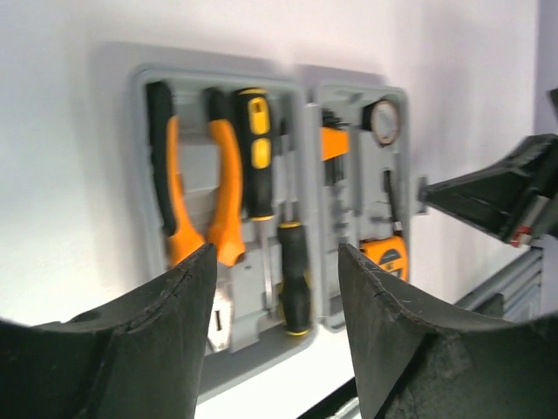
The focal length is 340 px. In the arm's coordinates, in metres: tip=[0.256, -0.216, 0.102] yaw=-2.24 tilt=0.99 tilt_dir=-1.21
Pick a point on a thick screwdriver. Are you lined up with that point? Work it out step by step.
Thick screwdriver: pixel (253, 115)
Spot straight below the gripper: (201, 233)
Gap right in the image ~ 0.030 m
Gap up in the image ~ 0.072 m
Image right, in the arm's axes = (cos(yaw), sin(yaw)) = (cos(-2.24), sin(-2.24)) = (-0.620, -0.784)
Image up, in the arm's axes = (-sin(yaw), cos(yaw)) = (0.784, -0.620)
Move = gap right * image right + gap up * image up = 0.030 * (-0.620, -0.784) + 0.072 * (0.784, -0.620) = (0.038, -0.068) m
Goal = tip + move = (0.256, -0.216) + (0.038, -0.068) = (0.294, -0.284) m
Distance to move = sqrt(0.038**2 + (-0.068)**2) = 0.078 m
Lined up (within 0.02 m)? 0.078 >= 0.02, so no
